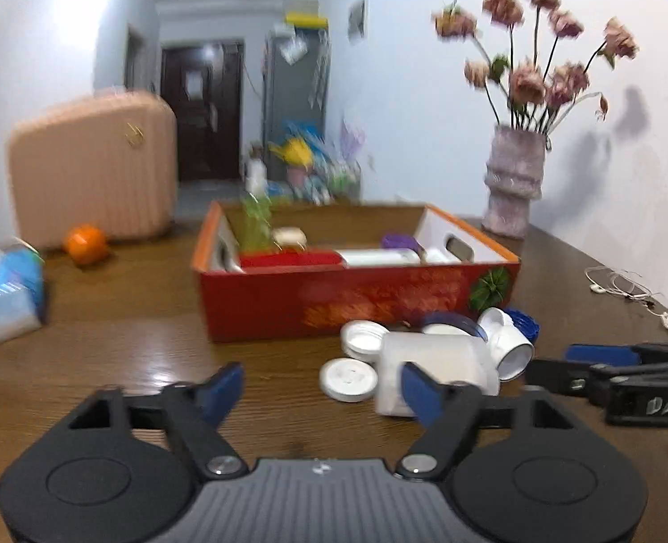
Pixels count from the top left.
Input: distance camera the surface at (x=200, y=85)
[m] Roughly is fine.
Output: 3.8 metres
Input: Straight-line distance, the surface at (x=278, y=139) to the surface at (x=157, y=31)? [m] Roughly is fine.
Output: 2.8 metres
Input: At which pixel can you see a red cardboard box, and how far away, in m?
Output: (x=356, y=295), 0.3 metres
